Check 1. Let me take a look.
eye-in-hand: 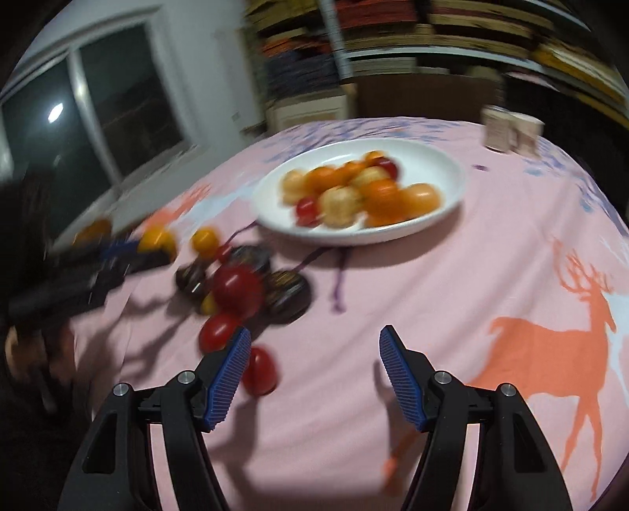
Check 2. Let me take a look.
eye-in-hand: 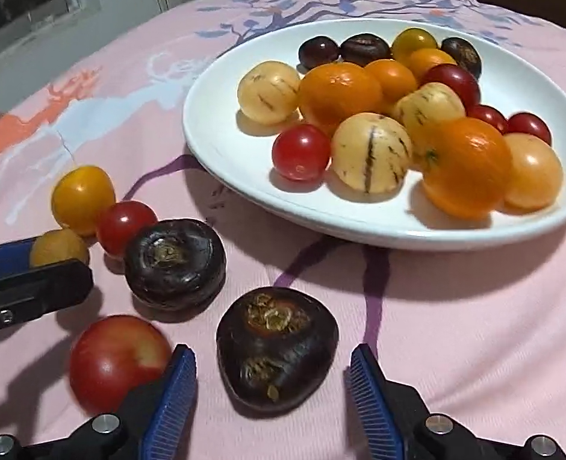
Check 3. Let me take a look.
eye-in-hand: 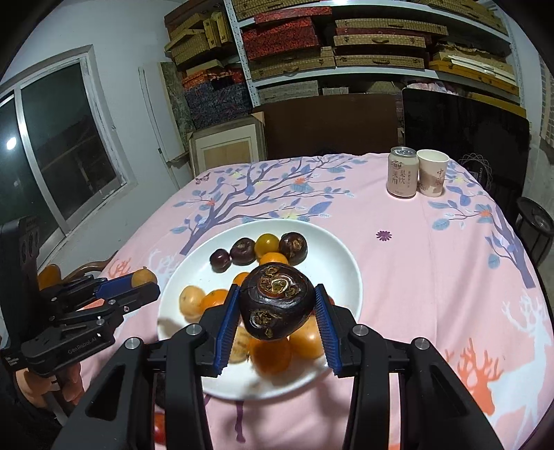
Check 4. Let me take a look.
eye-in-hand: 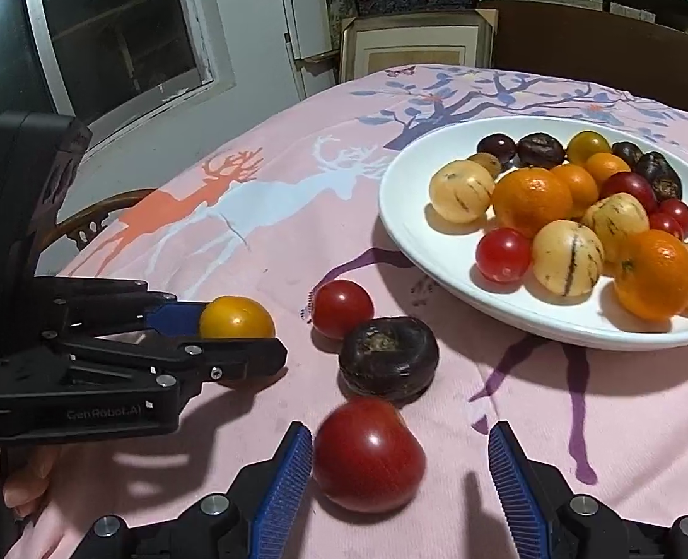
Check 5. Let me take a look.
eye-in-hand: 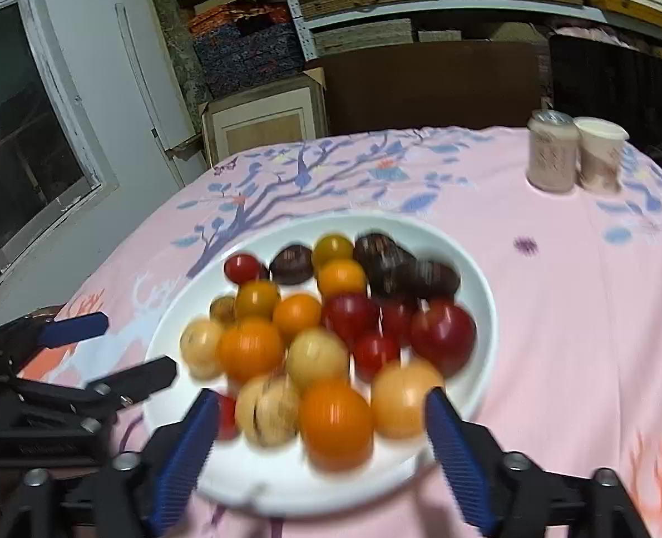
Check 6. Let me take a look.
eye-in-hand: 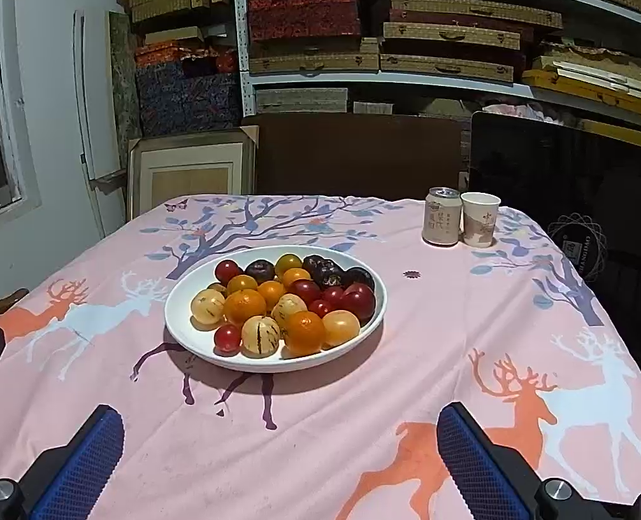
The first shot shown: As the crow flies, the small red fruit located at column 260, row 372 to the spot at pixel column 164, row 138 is 1.562 m.
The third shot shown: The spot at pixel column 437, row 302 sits 0.194 m from the camera.
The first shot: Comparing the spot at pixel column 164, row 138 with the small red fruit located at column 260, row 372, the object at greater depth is the spot at pixel column 164, row 138.
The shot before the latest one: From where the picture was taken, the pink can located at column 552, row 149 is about 0.317 m away.
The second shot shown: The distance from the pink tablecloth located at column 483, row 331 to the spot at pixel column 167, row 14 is 0.584 m.
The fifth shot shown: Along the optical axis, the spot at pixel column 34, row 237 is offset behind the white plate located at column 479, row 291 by 0.748 m.
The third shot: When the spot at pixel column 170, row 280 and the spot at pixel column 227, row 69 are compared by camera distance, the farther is the spot at pixel column 227, row 69.
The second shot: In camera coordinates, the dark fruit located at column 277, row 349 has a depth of 0.115 m.
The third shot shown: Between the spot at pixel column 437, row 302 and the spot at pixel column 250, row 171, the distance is 0.562 m.
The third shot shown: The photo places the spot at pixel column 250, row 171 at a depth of 0.607 m.
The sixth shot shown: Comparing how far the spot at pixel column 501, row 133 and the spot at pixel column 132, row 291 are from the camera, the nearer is the spot at pixel column 132, row 291.
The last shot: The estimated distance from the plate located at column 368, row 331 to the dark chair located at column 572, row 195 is 1.347 m.
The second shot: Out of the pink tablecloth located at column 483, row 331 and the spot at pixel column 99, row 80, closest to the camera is the pink tablecloth located at column 483, row 331.
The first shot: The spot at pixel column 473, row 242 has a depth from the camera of 0.189 m.
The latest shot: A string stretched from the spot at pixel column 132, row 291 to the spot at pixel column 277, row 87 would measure 1.306 m.
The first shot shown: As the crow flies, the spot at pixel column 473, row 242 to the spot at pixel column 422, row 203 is 0.062 m.
